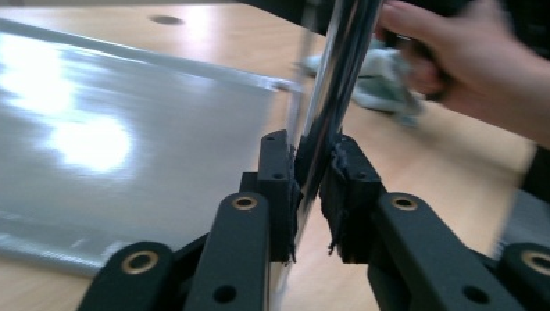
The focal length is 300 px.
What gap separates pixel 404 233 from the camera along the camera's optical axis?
62mm

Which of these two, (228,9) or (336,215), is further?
(228,9)

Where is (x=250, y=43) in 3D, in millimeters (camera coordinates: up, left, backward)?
(173, 38, -465)

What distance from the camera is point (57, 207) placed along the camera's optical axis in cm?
17.5

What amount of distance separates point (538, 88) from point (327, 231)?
0.643ft

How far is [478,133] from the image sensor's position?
1.188ft

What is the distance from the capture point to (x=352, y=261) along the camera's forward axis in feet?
0.28

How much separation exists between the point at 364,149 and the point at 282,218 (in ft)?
0.73

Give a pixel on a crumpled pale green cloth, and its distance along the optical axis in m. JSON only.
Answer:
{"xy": [379, 81], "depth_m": 0.357}

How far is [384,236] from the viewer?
6.9cm

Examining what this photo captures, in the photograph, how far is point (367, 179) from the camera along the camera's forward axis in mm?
77

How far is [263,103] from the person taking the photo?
31.9 cm

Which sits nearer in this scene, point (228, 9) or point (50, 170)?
point (50, 170)

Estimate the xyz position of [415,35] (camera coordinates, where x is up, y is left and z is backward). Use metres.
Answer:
(0.098, -0.115, -0.244)

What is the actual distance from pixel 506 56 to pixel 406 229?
243mm

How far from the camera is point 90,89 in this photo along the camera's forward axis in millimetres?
281

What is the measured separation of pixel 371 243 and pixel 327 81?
0.04m

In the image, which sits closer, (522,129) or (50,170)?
(50,170)
